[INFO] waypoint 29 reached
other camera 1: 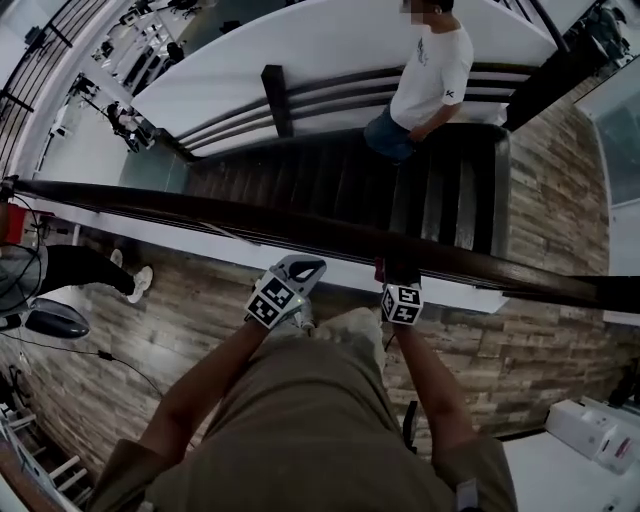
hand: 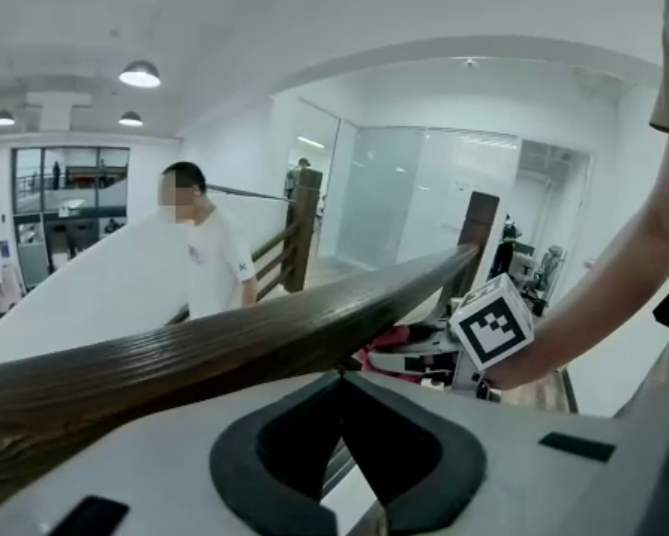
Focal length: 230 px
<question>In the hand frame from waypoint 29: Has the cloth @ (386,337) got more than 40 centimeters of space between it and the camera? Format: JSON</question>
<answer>{"value": false}</answer>
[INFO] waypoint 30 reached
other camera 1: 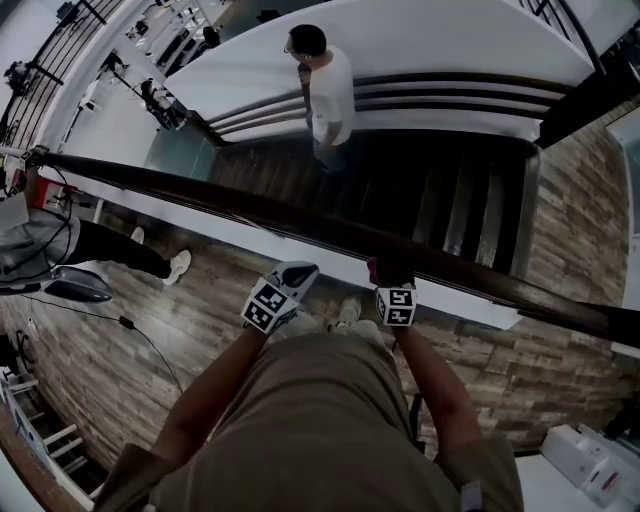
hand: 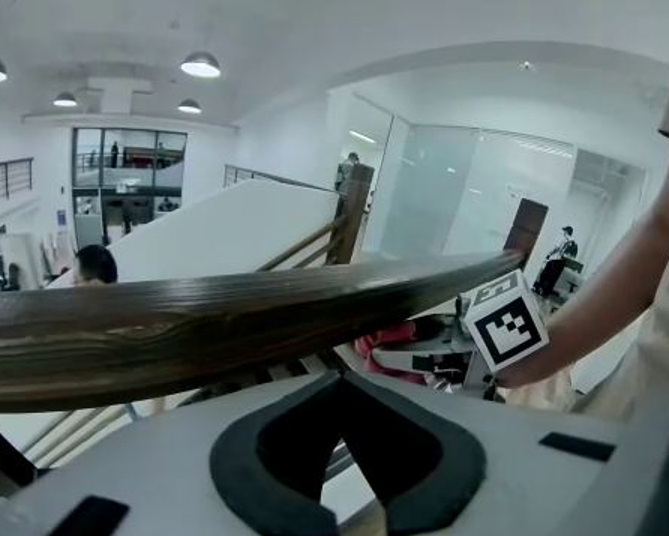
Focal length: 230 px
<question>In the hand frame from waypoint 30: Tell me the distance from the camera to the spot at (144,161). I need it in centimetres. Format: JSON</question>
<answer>{"value_cm": 528}</answer>
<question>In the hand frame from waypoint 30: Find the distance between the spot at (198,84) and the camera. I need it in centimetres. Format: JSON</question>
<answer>{"value_cm": 431}</answer>
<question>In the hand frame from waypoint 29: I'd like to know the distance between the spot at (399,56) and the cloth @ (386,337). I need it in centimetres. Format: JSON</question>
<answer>{"value_cm": 187}</answer>
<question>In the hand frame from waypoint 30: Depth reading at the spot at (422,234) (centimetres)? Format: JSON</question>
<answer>{"value_cm": 358}</answer>
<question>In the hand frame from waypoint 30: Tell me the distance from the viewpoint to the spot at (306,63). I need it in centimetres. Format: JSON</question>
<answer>{"value_cm": 230}</answer>
